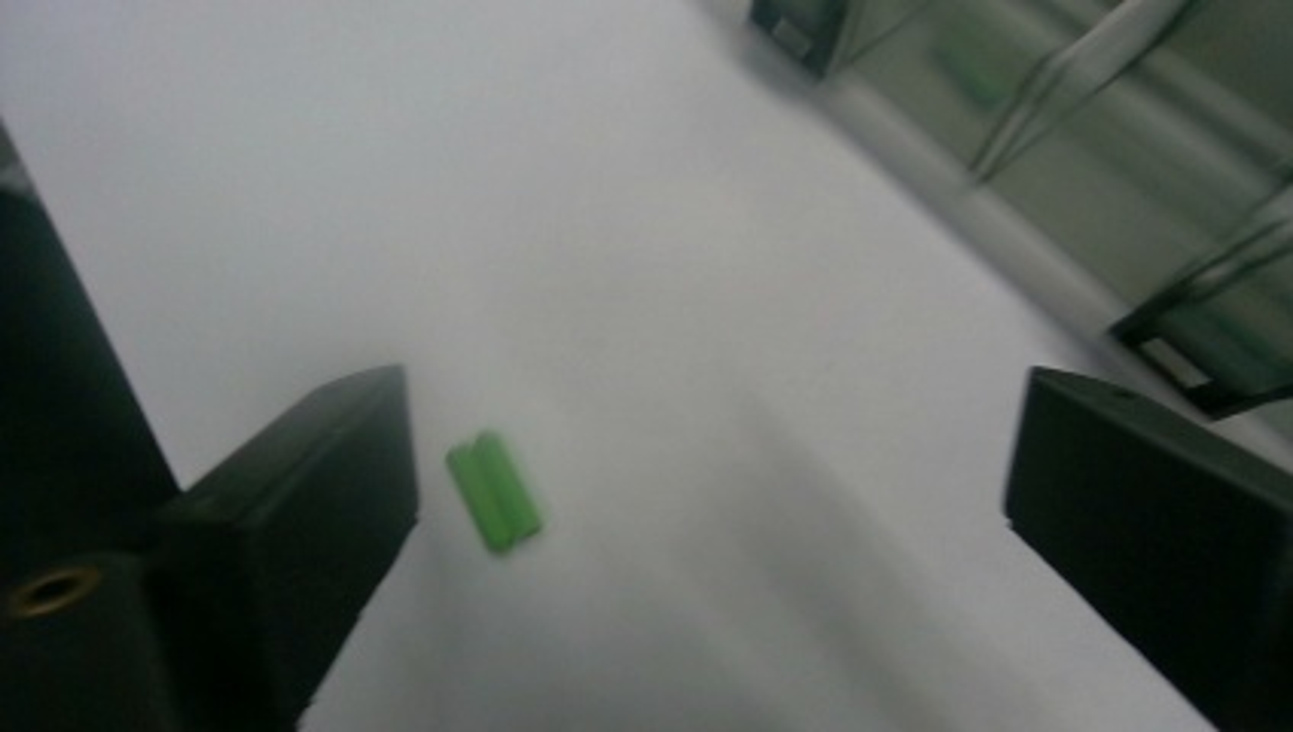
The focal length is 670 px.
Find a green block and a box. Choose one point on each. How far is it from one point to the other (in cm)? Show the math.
Green block: at (486, 498), depth ≈ 14.6 cm
Box: at (1132, 169), depth ≈ 16.2 cm
Difference across the image ≈ 17.4 cm
Depth difference = 16.2 - 14.6 = 1.6 cm
Straight-line distance = sqrt(difference across the image^2 + depth difference^2) = sqrt(17.4^2 + 1.6^2) = 17.5 cm
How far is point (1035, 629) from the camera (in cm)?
13.4
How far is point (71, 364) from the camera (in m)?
0.172
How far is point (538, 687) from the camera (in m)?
0.138
